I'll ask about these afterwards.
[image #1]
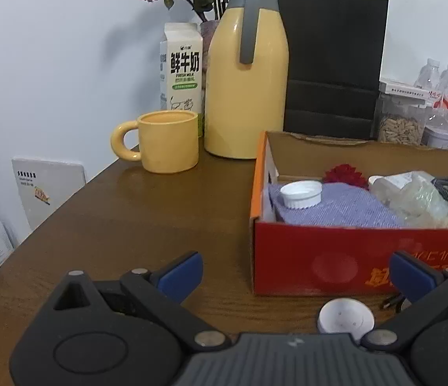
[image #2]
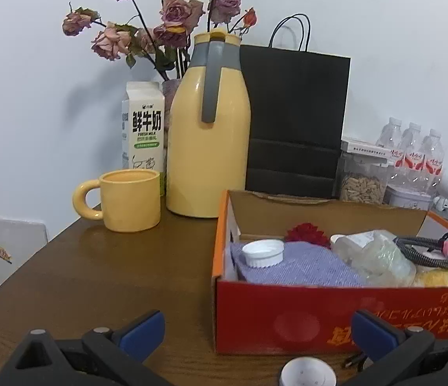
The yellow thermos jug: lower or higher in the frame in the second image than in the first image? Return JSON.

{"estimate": "lower"}

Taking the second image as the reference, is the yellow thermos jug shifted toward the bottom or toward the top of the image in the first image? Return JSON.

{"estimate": "toward the top"}

